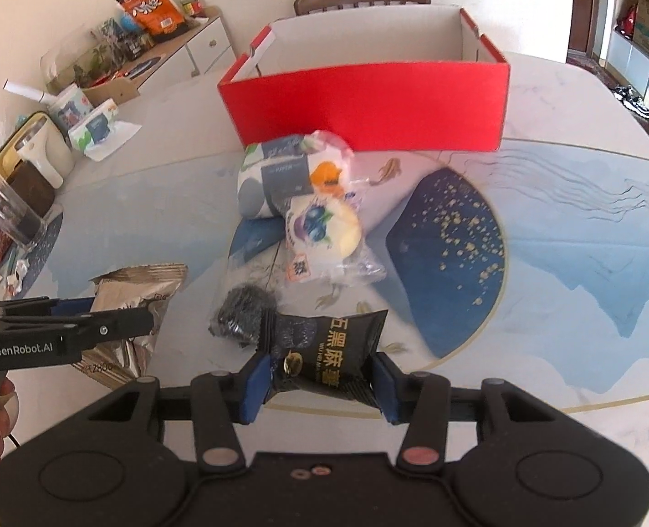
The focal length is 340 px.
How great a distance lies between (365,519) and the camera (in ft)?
0.13

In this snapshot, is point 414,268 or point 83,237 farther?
point 83,237

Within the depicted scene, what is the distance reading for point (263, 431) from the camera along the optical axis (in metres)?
0.22

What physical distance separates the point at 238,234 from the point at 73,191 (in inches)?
16.83

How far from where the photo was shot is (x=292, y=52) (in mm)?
444

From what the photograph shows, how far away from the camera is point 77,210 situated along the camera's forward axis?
44.8 centimetres

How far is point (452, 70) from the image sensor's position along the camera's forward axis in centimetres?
25.1

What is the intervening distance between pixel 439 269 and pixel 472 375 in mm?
90

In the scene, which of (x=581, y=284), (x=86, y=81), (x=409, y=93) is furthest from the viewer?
(x=86, y=81)

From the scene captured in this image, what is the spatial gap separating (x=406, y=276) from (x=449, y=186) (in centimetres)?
11.1

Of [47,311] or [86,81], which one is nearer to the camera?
[47,311]

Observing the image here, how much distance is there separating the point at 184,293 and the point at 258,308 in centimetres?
10.0

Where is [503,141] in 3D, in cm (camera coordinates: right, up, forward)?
(20.4, 14.2, 33.2)

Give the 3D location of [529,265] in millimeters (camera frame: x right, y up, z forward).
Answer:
(171, 0, 246)

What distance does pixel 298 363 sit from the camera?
14.2cm

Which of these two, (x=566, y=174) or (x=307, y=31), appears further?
(x=307, y=31)

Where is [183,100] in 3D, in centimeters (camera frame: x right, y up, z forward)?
(-26.9, 31.8, 56.2)

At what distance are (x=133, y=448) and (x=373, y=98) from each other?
1.050 ft

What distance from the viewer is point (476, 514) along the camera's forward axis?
0.04 metres

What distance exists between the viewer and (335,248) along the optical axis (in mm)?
249

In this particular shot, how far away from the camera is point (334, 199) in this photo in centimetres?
26.3

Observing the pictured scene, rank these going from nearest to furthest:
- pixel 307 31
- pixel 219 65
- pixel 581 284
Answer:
pixel 581 284 → pixel 307 31 → pixel 219 65

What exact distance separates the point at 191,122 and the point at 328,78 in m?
0.31
